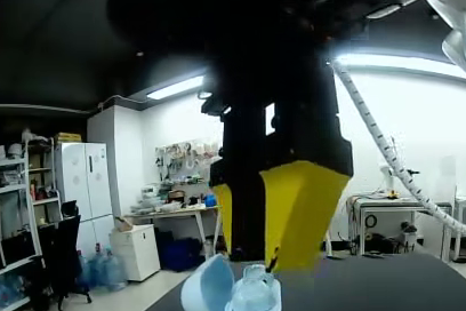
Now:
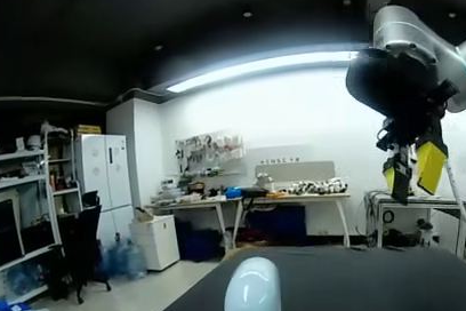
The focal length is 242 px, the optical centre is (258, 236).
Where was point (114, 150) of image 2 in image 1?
[94, 158]
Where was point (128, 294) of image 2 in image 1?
[108, 306]
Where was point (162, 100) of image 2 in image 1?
[143, 107]
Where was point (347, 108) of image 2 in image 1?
hidden
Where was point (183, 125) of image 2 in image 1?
[163, 132]
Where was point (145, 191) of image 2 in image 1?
[125, 200]
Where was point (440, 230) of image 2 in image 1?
[424, 232]
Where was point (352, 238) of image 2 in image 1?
[334, 244]
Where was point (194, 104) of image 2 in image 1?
[174, 111]
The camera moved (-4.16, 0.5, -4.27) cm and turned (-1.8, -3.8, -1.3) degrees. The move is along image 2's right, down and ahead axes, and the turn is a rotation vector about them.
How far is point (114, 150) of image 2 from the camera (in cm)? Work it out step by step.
In image 1: (94, 158)
Lens distortion: too large to triangulate
Depth by eye ≈ 288.2 cm
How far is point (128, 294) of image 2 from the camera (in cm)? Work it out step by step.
In image 1: (108, 306)
Lens distortion: too large to triangulate
Depth by eye ≈ 214.0 cm
